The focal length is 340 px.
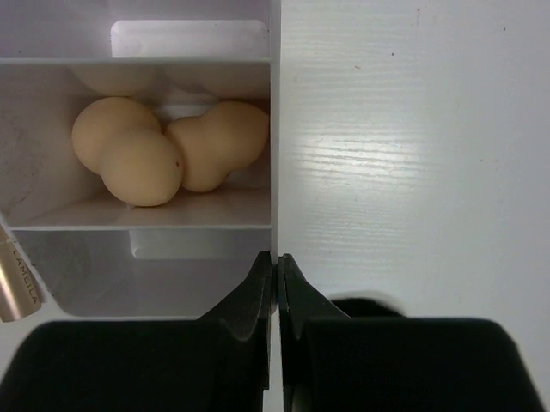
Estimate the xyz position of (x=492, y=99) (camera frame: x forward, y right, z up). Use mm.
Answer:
(194, 123, 64)

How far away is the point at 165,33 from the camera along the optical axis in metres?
0.182

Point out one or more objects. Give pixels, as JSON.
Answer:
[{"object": "white compartmented box", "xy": [273, 129]}]

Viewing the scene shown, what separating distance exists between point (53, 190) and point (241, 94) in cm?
8.9

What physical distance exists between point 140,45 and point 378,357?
202 mm

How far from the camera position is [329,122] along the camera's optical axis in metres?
0.195

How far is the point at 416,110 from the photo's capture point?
0.638 ft

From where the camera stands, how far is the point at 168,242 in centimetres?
20.5

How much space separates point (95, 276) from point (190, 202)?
0.203 ft

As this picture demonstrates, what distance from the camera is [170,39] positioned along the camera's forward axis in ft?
0.601

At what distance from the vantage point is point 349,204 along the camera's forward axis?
8.11 inches

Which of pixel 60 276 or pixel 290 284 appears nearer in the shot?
pixel 290 284

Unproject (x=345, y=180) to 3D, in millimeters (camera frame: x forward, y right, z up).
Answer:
(203, 38, 18)

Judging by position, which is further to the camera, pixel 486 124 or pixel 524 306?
pixel 524 306

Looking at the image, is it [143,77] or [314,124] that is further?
[314,124]

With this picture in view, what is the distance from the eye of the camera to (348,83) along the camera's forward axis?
191 millimetres

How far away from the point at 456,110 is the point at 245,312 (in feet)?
0.587

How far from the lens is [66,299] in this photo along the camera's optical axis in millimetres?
145
